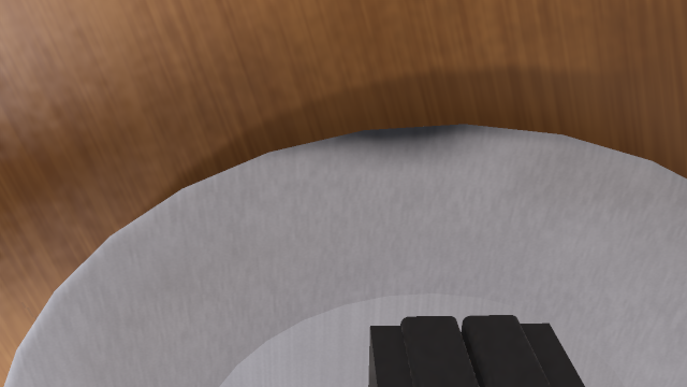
(1) How far does the point at (x=184, y=263) sit from the point at (x=626, y=71)? In cm, please.
Solution: 12.0
(2) Say the depth of the point at (x=624, y=327). In cm, please.
Solution: 17.3
(3) how far apart the point at (x=581, y=318) and the point at (x=414, y=313)
In cm, please.
Solution: 4.7
